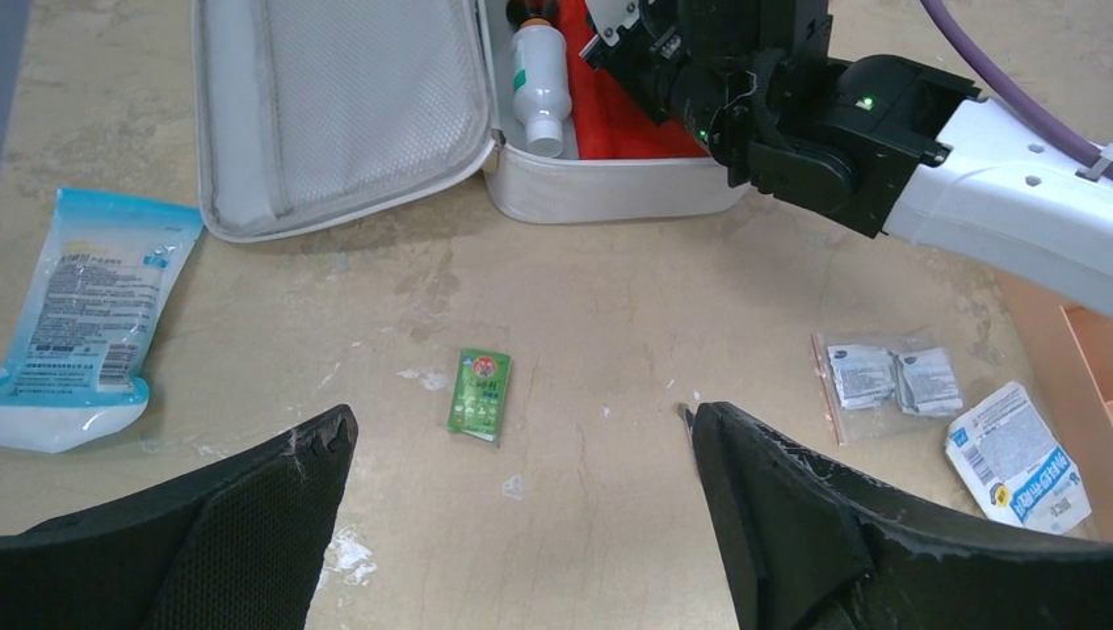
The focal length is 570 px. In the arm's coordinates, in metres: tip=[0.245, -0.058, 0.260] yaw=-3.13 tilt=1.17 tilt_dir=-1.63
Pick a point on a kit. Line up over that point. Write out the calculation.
Kit: pixel (616, 197)
Where the gripper would land: (492, 477)
Offset right in the image ≈ 0.081 m
Offset up in the image ≈ 0.199 m
Image right, in the arm's axes = (cos(yaw), sin(yaw)) = (cos(-3.13), sin(-3.13)) = (-1.000, -0.012)
Image up, in the arm's axes = (-sin(yaw), cos(yaw)) = (0.012, -1.000)
Move = offset right × image right + offset up × image up = 0.081 × (-1.000, -0.012) + 0.199 × (0.012, -1.000) = (-0.079, -0.200) m
Target = tip + move = (0.245, -0.058) + (-0.079, -0.200) = (0.166, -0.258) m
Length of the move = √((-0.079)² + (-0.200)²) = 0.215 m
Already lined up (within 0.02 m)? 0.215 ≥ 0.02, so no
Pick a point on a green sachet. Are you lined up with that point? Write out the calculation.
Green sachet: pixel (479, 391)
Where the gripper would land: (492, 477)
Offset right in the image ≈ -0.011 m
Offset up in the image ≈ 0.054 m
Image right, in the arm's axes = (cos(yaw), sin(yaw)) = (cos(-3.13), sin(-3.13)) = (-1.000, -0.012)
Image up, in the arm's axes = (-sin(yaw), cos(yaw)) = (0.012, -1.000)
Move = offset right × image right + offset up × image up = -0.011 × (-1.000, -0.012) + 0.054 × (0.012, -1.000) = (0.012, -0.054) m
Target = tip + move = (0.245, -0.058) + (0.012, -0.054) = (0.257, -0.112) m
Length of the move = √(0.012² + (-0.054)²) = 0.055 m
Lined up (within 0.02 m)? 0.055 ≥ 0.02, so no
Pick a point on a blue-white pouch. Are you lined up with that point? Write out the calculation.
Blue-white pouch: pixel (92, 315)
Where the gripper would land: (492, 477)
Offset right in the image ≈ -0.259 m
Offset up in the image ≈ 0.094 m
Image right, in the arm's axes = (cos(yaw), sin(yaw)) = (cos(-3.13), sin(-3.13)) = (-1.000, -0.012)
Image up, in the arm's axes = (-sin(yaw), cos(yaw)) = (0.012, -1.000)
Move = offset right × image right + offset up × image up = -0.259 × (-1.000, -0.012) + 0.094 × (0.012, -1.000) = (0.260, -0.091) m
Target = tip + move = (0.245, -0.058) + (0.260, -0.091) = (0.505, -0.149) m
Length of the move = √(0.260² + (-0.091)²) = 0.275 m
Lined up (within 0.02 m)? 0.275 ≥ 0.02, so no
